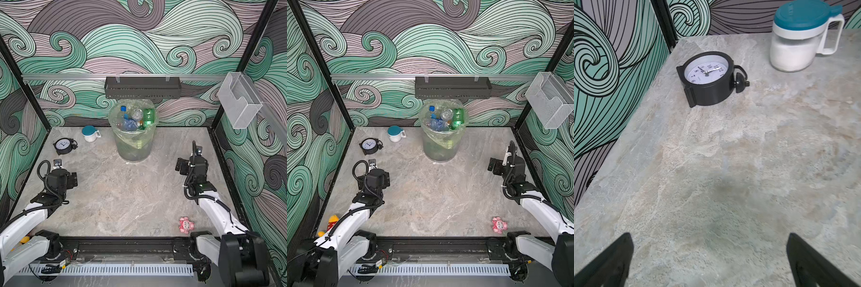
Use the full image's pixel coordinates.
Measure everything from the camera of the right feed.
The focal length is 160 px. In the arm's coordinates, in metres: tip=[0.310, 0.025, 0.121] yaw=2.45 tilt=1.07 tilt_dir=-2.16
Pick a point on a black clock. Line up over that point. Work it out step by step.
Black clock: pixel (706, 77)
Where the gripper would land: (726, 251)
Gap right in the picture ≈ -0.014 m
Gap up in the picture ≈ 0.258 m
Picture right, in the arm's axes = (cos(yaw), sin(yaw)) = (cos(2.45), sin(2.45)) = (-0.770, 0.638)
Picture up, in the arm's axes = (-sin(yaw), cos(yaw)) = (-0.638, -0.770)
Move = gap right · picture right + gap up · picture up = -0.014 · (-0.770, 0.638) + 0.258 · (-0.638, -0.770) = (-0.154, -0.208) m
Goal = tip + move = (0.310, 0.025) + (-0.154, -0.208) = (0.156, -0.183) m
Distance to move = √((-0.154)² + (-0.208)²) = 0.259 m
Lined up to begin with (within 0.02 m)? 0.259 ≥ 0.02, so no
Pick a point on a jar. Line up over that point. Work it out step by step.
Jar: pixel (796, 42)
Where the gripper would land: (726, 251)
Gap right in the picture ≈ 0.144 m
Gap up in the picture ≈ 0.279 m
Picture right, in the arm's axes = (cos(yaw), sin(yaw)) = (cos(2.45), sin(2.45)) = (-0.770, 0.638)
Picture up, in the arm's axes = (-sin(yaw), cos(yaw)) = (-0.638, -0.770)
Move = gap right · picture right + gap up · picture up = 0.144 · (-0.770, 0.638) + 0.279 · (-0.638, -0.770) = (-0.289, -0.123) m
Goal = tip + move = (0.310, 0.025) + (-0.289, -0.123) = (0.021, -0.098) m
Distance to move = √((-0.289)² + (-0.123)²) = 0.314 m
Lined up to begin with (within 0.02 m)? 0.314 ≥ 0.02, so no
